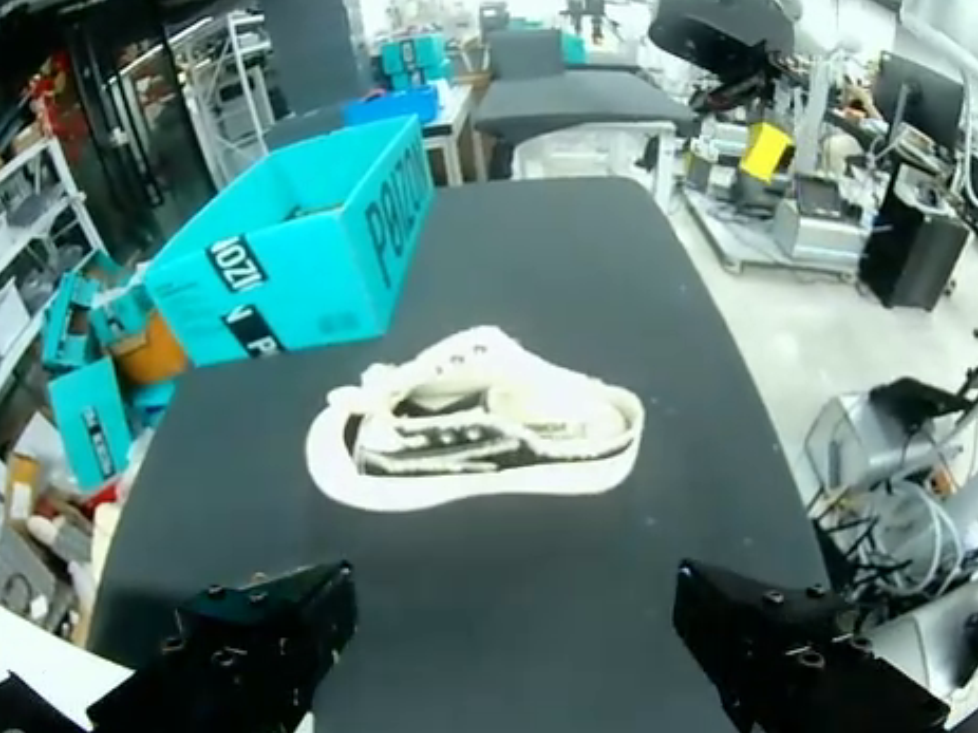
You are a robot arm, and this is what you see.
Which side of the image would the shoebox @ (296, 258) move toward on its way to the sneaker @ (480, 417), the left or the right?

Right.

Quick one: the sneaker @ (480, 417) wider than 6 cm?

Yes.

With respect to the picture, does the sneaker @ (480, 417) head down or up to reach the shoebox @ (296, 258)?

Up.

